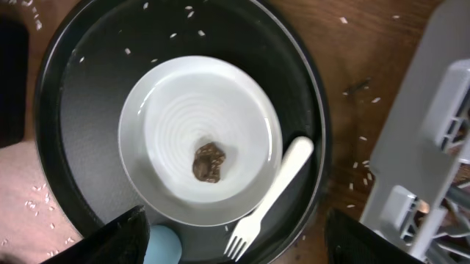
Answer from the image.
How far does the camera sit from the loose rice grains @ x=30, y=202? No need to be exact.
roughly 354 millimetres
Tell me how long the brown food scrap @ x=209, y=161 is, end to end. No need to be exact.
roughly 44 millimetres
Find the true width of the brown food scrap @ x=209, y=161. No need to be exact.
roughly 29 millimetres
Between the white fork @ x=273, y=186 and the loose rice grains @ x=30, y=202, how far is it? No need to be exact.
roughly 364 millimetres
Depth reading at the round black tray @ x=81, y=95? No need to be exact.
roughly 305 millimetres
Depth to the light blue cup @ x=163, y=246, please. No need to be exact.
roughly 267 millimetres
